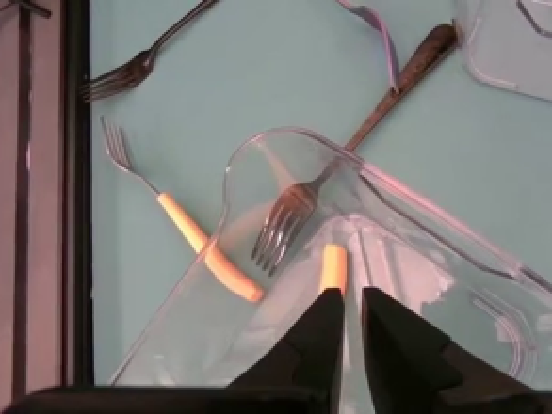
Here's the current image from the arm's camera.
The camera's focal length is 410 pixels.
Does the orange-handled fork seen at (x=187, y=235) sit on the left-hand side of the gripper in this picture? yes
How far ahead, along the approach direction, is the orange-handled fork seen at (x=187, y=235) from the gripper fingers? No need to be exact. roughly 176 mm
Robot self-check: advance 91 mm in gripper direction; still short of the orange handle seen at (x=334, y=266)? yes
